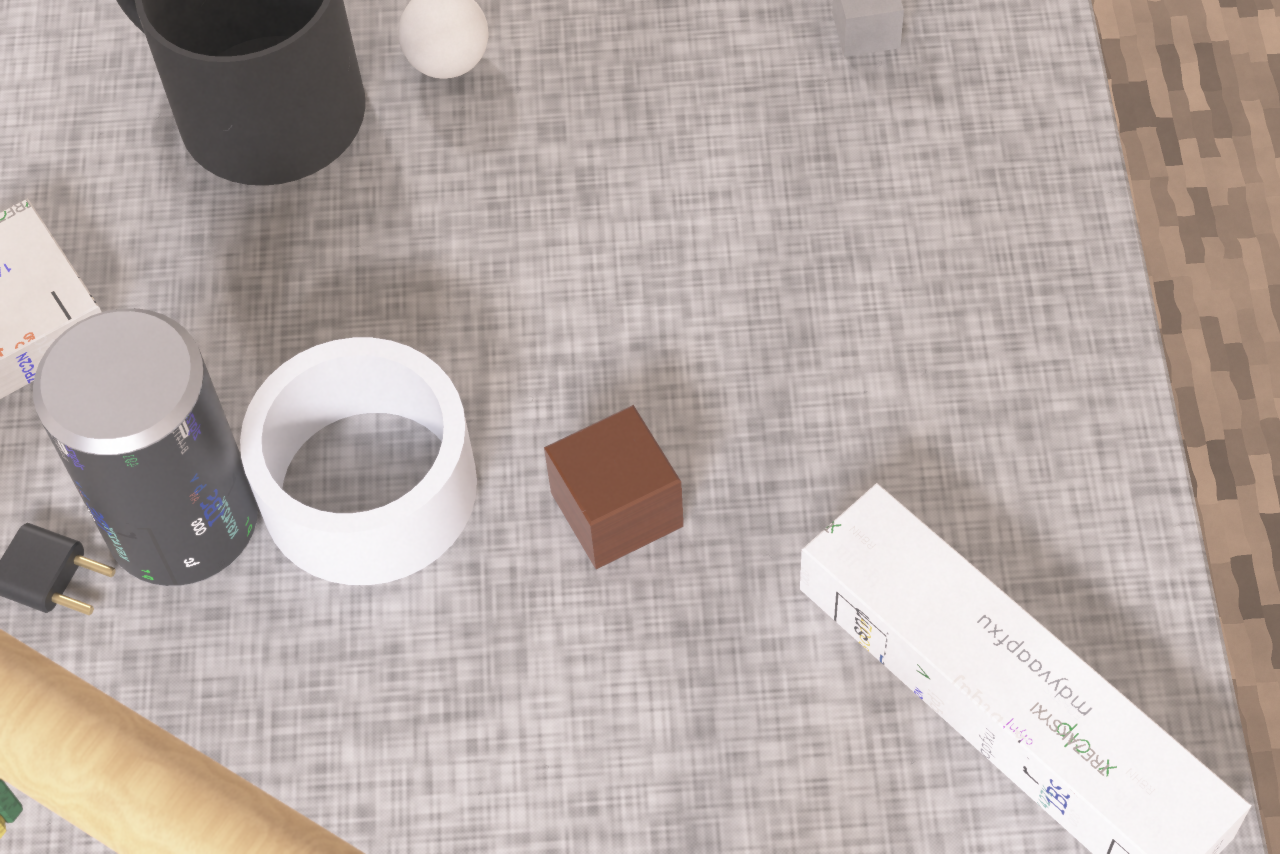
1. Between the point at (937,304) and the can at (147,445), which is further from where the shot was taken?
The point at (937,304).
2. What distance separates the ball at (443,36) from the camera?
106.0 centimetres.
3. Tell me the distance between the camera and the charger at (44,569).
95.2 centimetres.
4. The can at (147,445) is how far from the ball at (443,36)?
29.1 centimetres.
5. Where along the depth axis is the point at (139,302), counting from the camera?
103.6 centimetres.
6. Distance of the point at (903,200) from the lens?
104.7 centimetres.
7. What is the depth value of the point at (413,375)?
95.9 centimetres.
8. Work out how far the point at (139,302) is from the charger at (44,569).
14.5 centimetres.
